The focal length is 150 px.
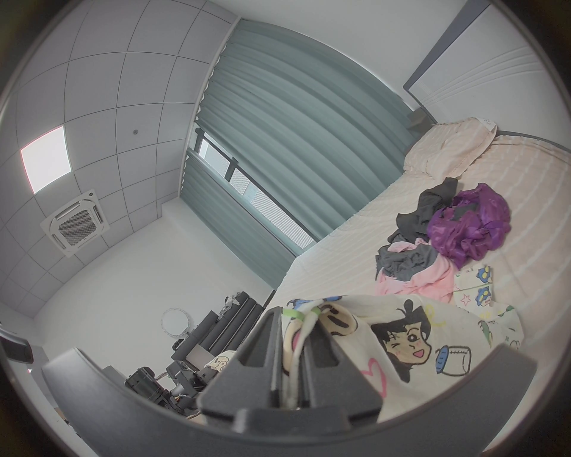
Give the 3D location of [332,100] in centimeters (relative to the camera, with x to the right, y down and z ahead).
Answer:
(44.9, -122.1, 116.3)

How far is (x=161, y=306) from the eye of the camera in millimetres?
2008

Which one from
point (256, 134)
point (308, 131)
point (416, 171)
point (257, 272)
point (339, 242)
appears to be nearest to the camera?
point (416, 171)

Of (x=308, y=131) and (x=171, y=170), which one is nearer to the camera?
(x=308, y=131)

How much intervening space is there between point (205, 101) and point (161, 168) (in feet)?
4.190

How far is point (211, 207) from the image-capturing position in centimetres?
264.1

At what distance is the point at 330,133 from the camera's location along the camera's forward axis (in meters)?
1.330

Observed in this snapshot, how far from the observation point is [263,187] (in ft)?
6.715

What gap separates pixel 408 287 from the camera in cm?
31.8

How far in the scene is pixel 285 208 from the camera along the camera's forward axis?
2.037 meters

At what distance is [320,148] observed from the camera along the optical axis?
144.3 cm

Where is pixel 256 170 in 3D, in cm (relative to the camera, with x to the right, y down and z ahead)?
(-36.7, -75.4, 189.0)

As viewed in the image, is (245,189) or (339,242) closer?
(339,242)

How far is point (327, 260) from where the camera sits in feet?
3.571

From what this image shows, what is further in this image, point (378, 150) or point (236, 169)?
point (236, 169)

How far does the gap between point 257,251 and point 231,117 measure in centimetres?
208.4

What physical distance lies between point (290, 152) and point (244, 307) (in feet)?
8.333

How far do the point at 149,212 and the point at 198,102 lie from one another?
7.232 feet

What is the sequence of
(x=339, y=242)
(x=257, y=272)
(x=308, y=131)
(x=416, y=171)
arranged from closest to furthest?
(x=416, y=171), (x=339, y=242), (x=308, y=131), (x=257, y=272)

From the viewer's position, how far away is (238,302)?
8.277ft

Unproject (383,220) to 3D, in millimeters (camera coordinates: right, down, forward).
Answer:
(573, -50, 801)

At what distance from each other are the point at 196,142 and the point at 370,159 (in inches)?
105.35

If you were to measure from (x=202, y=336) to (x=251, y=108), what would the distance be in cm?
321.1
